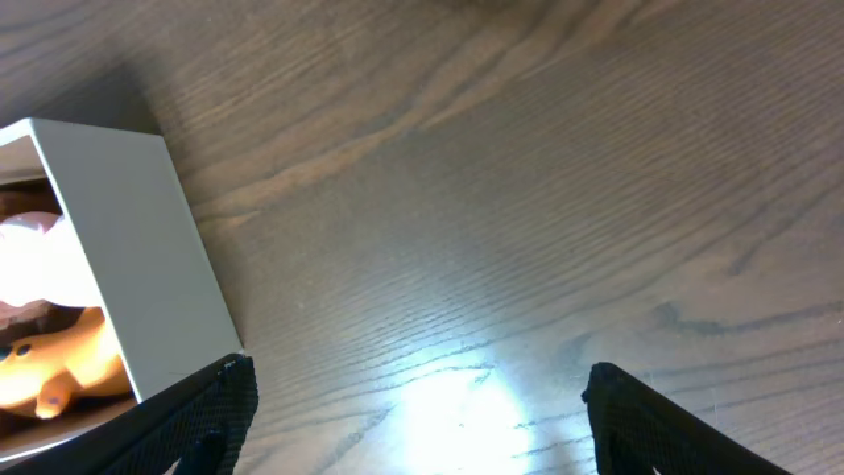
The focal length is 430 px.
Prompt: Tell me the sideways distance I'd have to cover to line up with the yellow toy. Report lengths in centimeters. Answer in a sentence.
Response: The lateral offset of the yellow toy from the gripper fingertips is 24.8 centimeters to the left.

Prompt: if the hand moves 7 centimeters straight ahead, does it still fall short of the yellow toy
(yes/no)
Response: Yes

